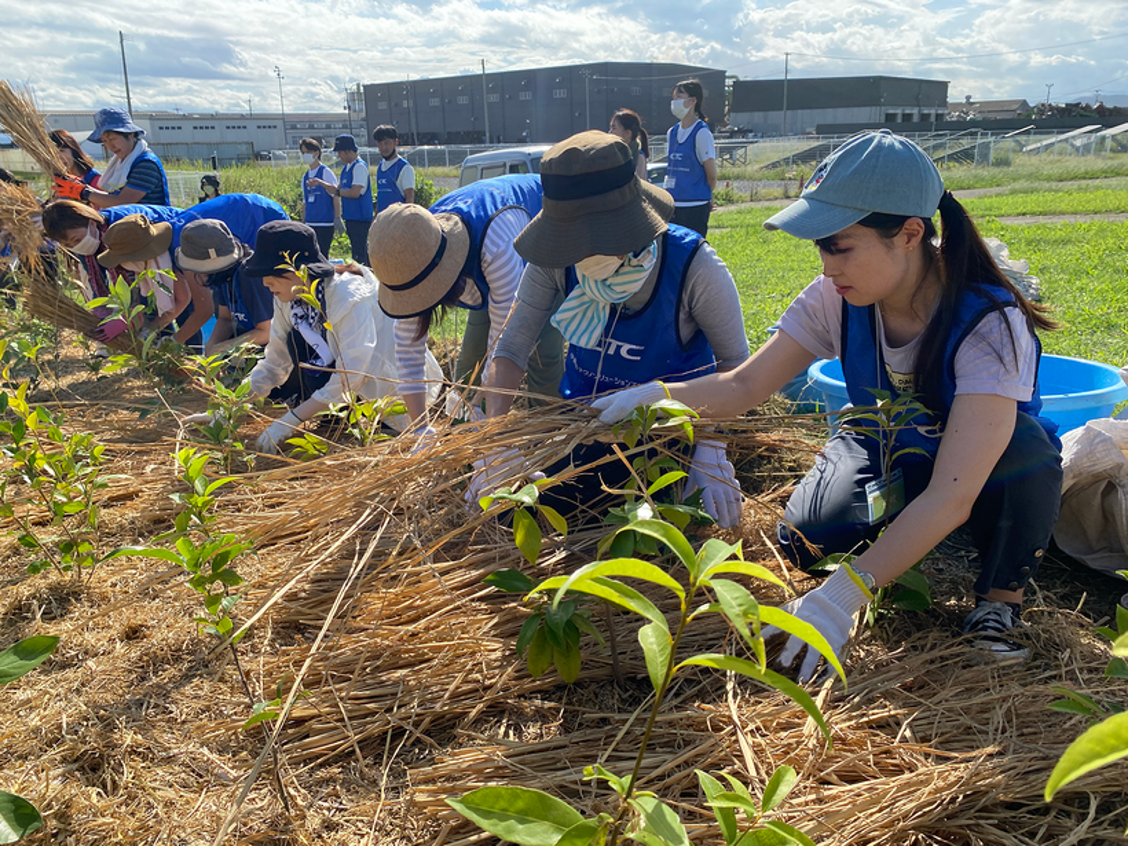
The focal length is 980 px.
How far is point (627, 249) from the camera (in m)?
2.010
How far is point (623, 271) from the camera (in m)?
2.089
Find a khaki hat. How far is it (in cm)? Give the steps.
Location: (592, 204)
Endpoints: (517, 249), (637, 178)
Apparent size = sqrt((637 - 517)^2 + (249 - 178)^2) = 139 px
True size: about 28.8 cm
Depth = focal length * true size / apparent size = 980 * 28.8 / 139 = 203.1 cm
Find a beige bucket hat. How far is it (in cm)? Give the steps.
Location: (416, 257)
Endpoints: (400, 319), (427, 211)
Apparent size = sqrt((427 - 400)^2 + (319 - 211)^2) = 111 px
True size: about 26.8 cm
Depth = focal length * true size / apparent size = 980 * 26.8 / 111 = 236.6 cm
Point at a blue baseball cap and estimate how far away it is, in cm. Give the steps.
Location: (863, 186)
Endpoints: (764, 224), (931, 161)
Apparent size = sqrt((931 - 764)^2 + (224 - 161)^2) = 178 px
True size: about 30.1 cm
Depth = focal length * true size / apparent size = 980 * 30.1 / 178 = 165.7 cm
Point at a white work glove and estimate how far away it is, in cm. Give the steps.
Location: (824, 618)
Endpoints: (786, 666), (856, 575)
Apparent size = sqrt((856 - 786)^2 + (666 - 575)^2) = 115 px
True size: about 18.8 cm
Depth = focal length * true size / apparent size = 980 * 18.8 / 115 = 160.2 cm
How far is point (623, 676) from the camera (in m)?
1.689
